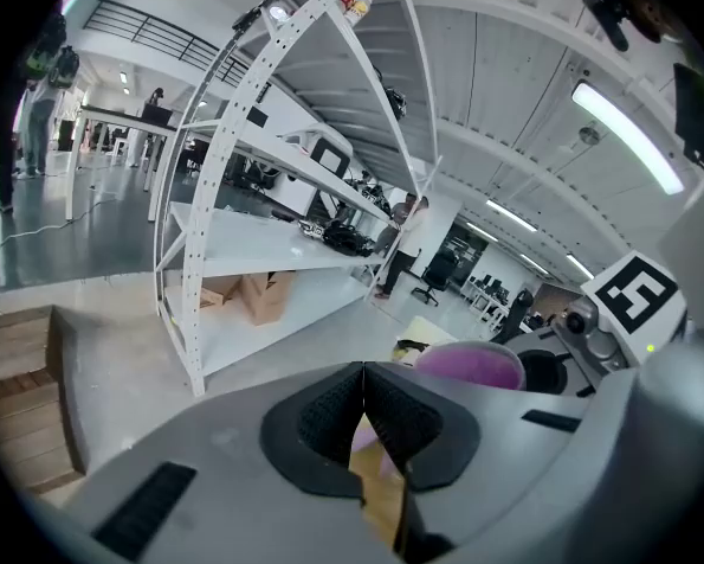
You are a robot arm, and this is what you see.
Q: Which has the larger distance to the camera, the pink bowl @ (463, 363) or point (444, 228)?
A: Point (444, 228)
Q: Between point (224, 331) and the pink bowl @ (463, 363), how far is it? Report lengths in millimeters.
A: About 1016 millimeters
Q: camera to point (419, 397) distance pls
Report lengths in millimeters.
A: About 64 millimeters
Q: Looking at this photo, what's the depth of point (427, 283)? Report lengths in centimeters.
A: About 364.6 centimeters
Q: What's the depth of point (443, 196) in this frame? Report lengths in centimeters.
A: About 465.7 centimeters
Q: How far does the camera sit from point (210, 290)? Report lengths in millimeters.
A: About 793 millimeters
